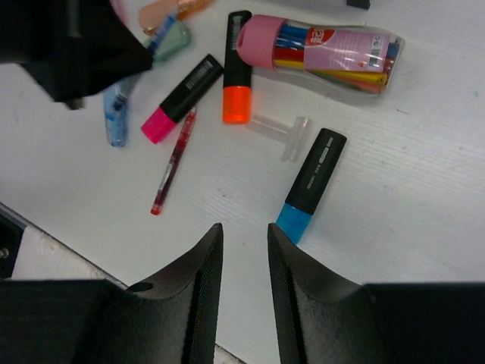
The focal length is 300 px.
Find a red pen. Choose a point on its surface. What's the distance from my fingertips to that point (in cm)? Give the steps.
Where the fingertips would meet: at (245, 222), depth ≈ 14.9 cm
Red pen: at (183, 140), depth ≈ 30.5 cm
Forward = object depth - fingertip depth = 30.5 - 14.9 = 15.6 cm
Right of the fingertips ≈ -6.6 cm
Down from the fingertips ≈ -6.5 cm
Distance = √(forward² + right² + down²) = √(15.6² + (-6.6)² + (-6.5)²) = 18.1 cm
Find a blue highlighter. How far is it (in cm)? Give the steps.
Position in the image: (314, 176)
Opposite edges: (296, 179), (323, 191)
Size in the image = √((323 - 296)² + (191 - 179)²) = 30 px
Actual size ≈ 2.5 cm
Distance = focal length · actual size / size in the image = 300 · 2.5 / 30 = 25.0 cm
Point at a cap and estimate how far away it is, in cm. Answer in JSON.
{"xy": [258, 36], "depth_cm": 24.0}
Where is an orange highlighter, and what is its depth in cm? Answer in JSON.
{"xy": [236, 104], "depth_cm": 27.4}
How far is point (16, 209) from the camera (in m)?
0.397
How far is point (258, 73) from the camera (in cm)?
28.2
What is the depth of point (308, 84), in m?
0.268
